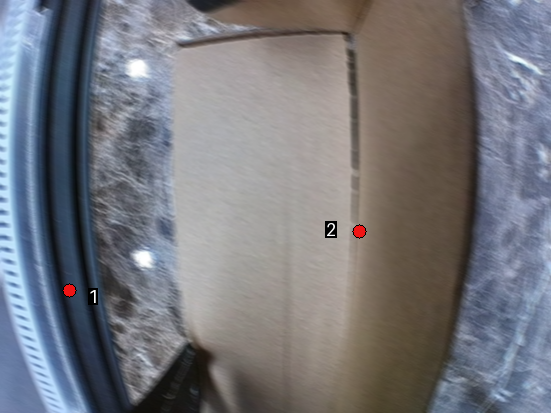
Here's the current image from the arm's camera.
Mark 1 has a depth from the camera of 18.7cm.
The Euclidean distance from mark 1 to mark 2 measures 22.1cm.
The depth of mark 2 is 6.8cm.
